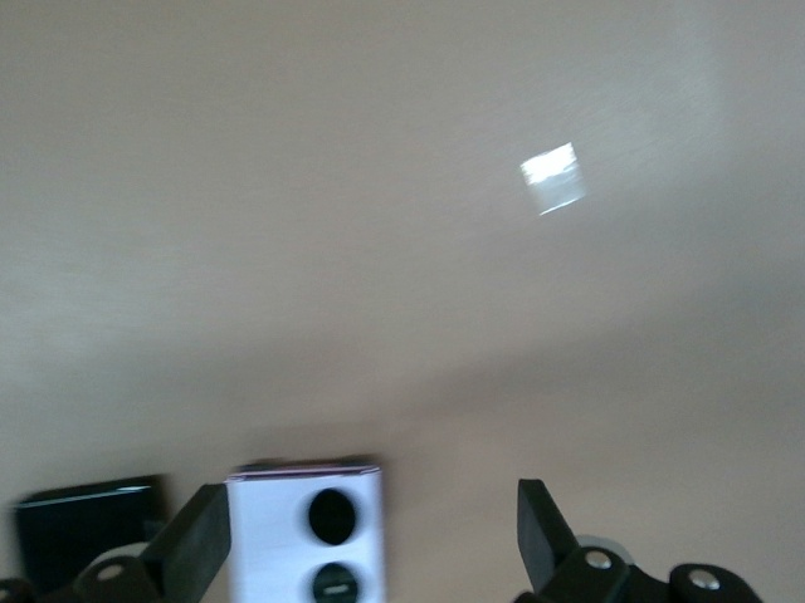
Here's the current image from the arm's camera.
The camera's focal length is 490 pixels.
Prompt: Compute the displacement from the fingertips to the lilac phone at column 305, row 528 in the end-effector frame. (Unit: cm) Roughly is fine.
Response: left by 4 centimeters, down by 6 centimeters and forward by 8 centimeters

